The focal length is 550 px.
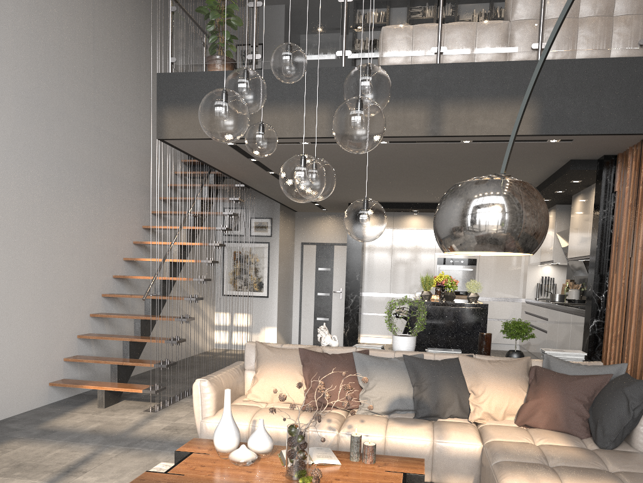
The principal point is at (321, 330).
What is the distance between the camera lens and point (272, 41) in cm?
501

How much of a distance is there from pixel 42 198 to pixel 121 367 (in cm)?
186

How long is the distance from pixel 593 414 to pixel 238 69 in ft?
10.1

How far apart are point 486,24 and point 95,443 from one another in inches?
188

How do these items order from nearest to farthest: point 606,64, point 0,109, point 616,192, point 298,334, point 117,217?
point 606,64 → point 0,109 → point 616,192 → point 117,217 → point 298,334

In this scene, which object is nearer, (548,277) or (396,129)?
(396,129)

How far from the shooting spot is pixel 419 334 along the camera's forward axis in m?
6.50

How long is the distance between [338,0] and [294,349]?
3.11 meters

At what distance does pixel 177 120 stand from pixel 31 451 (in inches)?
125

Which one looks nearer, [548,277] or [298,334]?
[548,277]

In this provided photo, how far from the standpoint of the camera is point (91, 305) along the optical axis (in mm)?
6317

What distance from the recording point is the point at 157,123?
17.0 feet

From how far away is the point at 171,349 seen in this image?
8405 millimetres

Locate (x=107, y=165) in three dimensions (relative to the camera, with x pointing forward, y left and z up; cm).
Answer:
(649, 253, 196)

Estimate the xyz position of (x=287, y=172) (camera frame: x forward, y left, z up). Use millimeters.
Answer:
(2691, 168, 775)

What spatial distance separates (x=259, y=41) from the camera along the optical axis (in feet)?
16.5

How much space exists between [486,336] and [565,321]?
2212 millimetres

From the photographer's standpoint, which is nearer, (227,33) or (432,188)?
(227,33)

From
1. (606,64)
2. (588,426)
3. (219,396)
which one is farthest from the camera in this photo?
(606,64)

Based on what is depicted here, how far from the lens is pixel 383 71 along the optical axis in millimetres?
2622

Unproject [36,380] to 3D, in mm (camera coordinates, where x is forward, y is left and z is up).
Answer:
(5467, 2839, -493)

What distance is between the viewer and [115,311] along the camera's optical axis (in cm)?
682

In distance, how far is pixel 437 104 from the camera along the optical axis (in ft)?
15.5
